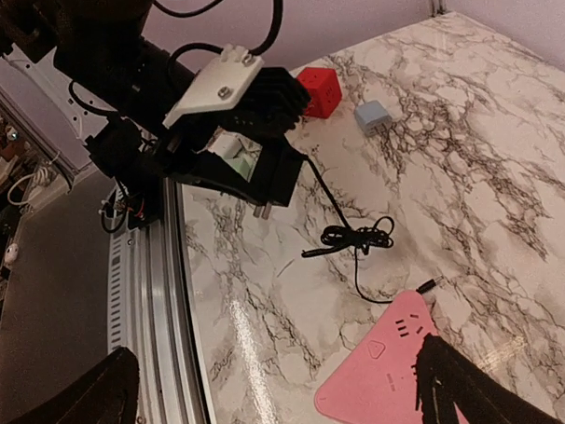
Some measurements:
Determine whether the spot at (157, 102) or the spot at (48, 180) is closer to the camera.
spot at (157, 102)

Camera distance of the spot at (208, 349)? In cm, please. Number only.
33.4

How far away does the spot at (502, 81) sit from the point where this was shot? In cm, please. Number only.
41.6

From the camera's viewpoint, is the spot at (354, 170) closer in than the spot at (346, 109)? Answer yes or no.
yes

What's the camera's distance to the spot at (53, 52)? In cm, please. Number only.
31.9

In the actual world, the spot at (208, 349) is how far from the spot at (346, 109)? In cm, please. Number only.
40.0

